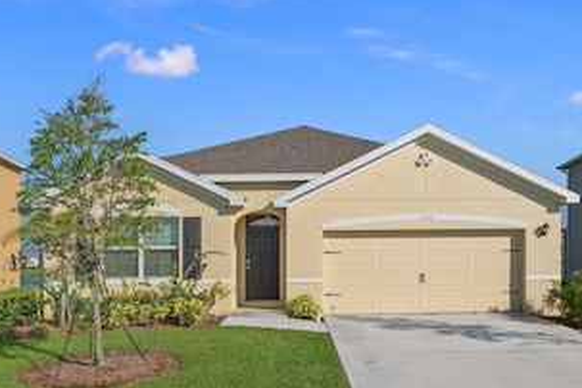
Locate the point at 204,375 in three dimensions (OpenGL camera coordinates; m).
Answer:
(-1.14, -2.41, -7.82)

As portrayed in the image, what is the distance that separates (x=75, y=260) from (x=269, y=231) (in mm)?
8129

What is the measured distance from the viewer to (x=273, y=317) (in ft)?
44.0

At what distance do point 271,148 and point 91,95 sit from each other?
10.4 meters

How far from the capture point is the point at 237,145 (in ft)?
63.1

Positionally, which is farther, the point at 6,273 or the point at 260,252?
the point at 6,273

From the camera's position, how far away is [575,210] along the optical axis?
23483 mm

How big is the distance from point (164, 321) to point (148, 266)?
1.86 meters

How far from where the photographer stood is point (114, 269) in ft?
43.9

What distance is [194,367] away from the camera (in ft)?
27.1

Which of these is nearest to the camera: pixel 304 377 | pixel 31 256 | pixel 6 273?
pixel 304 377

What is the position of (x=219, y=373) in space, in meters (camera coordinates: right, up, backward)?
(-0.95, -2.41, -7.90)

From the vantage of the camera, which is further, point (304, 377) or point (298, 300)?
point (298, 300)

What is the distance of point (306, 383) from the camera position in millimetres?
7443

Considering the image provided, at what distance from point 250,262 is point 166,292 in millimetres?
3113

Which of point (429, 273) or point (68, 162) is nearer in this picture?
point (68, 162)

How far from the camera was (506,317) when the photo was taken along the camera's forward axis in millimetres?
13248

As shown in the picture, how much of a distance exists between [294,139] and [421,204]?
21.6 feet

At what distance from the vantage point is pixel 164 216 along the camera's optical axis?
1434 centimetres

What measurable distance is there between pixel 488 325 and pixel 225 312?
6.02 metres

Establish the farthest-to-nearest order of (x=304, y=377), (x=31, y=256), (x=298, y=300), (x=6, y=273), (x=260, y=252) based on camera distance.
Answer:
(x=6, y=273)
(x=260, y=252)
(x=298, y=300)
(x=31, y=256)
(x=304, y=377)

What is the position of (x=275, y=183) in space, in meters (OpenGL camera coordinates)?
(-0.42, 0.27, -16.45)

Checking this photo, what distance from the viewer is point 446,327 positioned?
11930 mm
